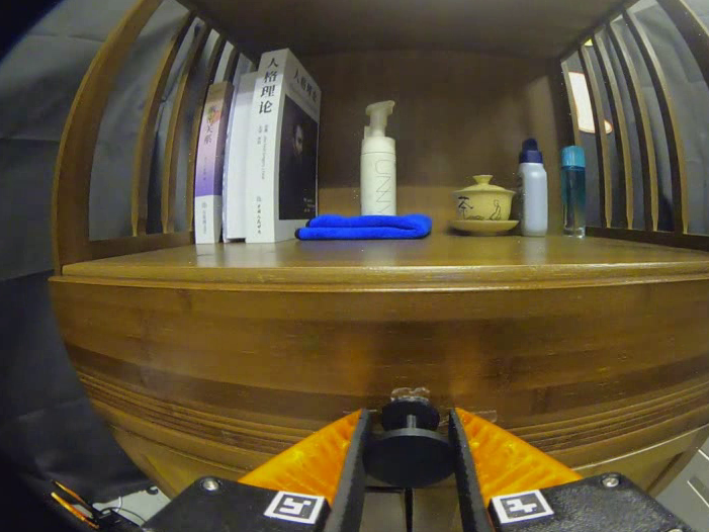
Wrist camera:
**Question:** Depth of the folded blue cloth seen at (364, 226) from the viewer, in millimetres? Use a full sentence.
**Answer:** The folded blue cloth seen at (364, 226) has a depth from the camera of 346 mm.

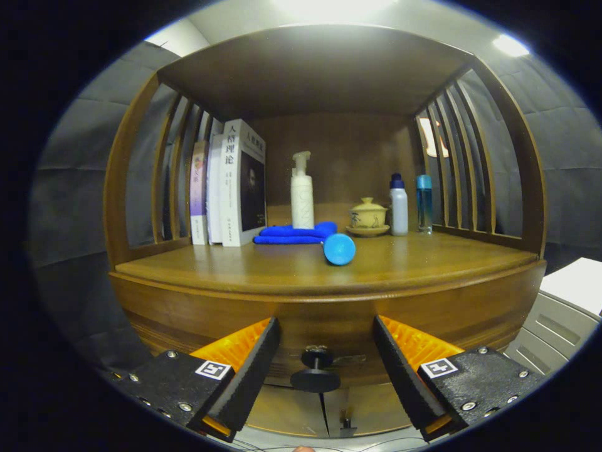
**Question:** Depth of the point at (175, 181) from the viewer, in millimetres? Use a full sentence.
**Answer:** The point at (175, 181) has a depth from the camera of 322 mm.

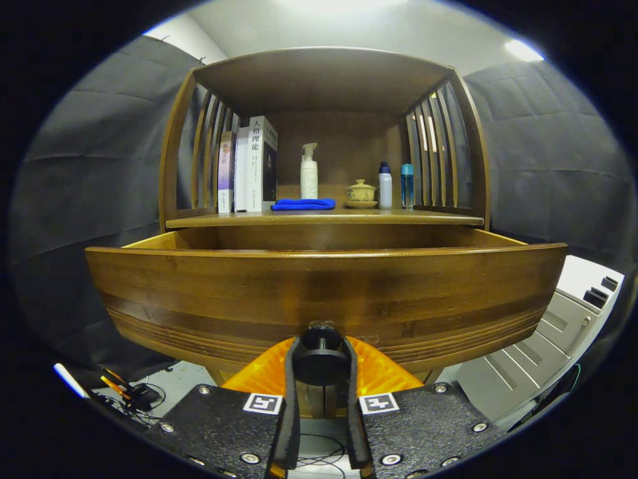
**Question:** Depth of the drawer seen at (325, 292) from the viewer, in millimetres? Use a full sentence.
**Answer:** The drawer seen at (325, 292) has a depth from the camera of 143 mm.

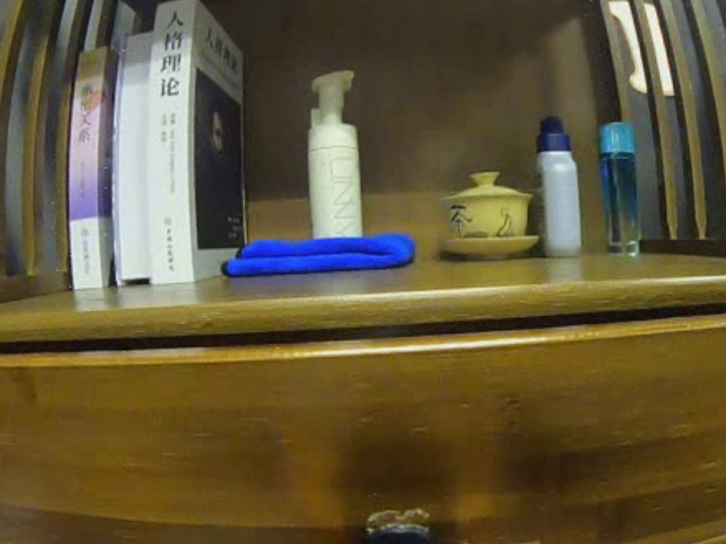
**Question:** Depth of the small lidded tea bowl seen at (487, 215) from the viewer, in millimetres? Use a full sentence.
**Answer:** The small lidded tea bowl seen at (487, 215) has a depth from the camera of 430 mm.

